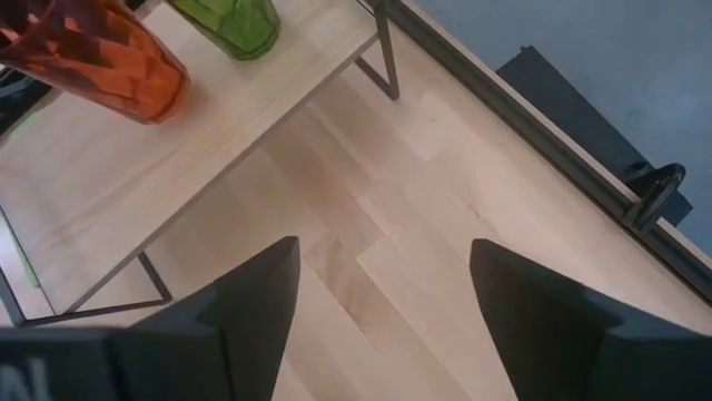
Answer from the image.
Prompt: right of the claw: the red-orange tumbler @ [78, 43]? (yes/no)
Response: no

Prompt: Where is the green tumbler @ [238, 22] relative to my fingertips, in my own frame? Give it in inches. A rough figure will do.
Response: left: 4 inches; up: 3 inches; forward: 9 inches

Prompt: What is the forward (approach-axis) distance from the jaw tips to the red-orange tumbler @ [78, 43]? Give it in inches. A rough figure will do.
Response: 6 inches

